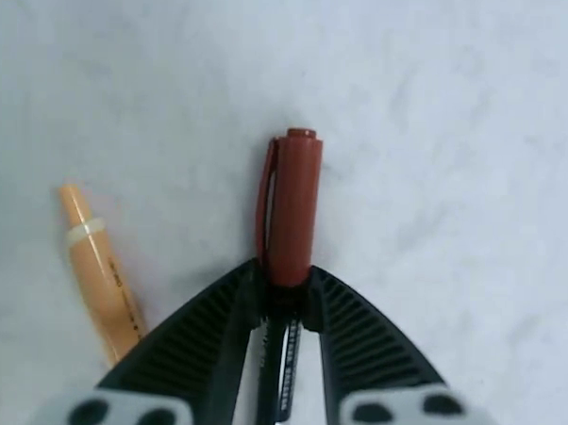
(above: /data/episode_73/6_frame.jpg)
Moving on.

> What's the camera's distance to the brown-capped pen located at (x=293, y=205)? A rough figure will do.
5 inches
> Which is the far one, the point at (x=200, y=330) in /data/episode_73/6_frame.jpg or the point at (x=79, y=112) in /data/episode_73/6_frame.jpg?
the point at (x=79, y=112) in /data/episode_73/6_frame.jpg
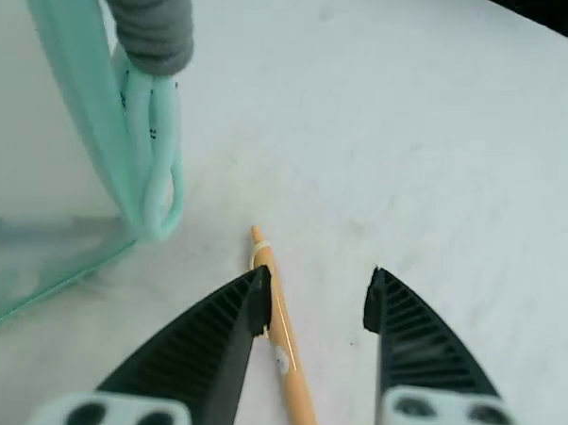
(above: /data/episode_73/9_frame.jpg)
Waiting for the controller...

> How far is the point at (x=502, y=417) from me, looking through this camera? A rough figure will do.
3 inches
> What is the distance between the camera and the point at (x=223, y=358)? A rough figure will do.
4 inches
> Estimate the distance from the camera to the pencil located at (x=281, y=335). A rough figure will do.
9 inches
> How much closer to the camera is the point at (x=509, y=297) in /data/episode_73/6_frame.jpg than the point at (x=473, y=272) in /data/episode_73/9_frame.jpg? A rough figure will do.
5 inches
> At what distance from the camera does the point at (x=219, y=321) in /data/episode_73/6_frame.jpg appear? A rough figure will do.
4 inches
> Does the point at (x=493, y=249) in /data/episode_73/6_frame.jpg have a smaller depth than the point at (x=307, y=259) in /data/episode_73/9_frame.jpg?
yes
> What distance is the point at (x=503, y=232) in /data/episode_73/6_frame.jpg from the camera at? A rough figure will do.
5 inches
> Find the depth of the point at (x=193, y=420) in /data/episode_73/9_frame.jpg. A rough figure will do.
3 inches
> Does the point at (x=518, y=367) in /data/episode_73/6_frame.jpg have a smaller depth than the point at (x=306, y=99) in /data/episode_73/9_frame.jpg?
yes
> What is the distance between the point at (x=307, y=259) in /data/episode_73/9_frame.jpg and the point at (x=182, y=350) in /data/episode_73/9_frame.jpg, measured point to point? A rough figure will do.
6 inches
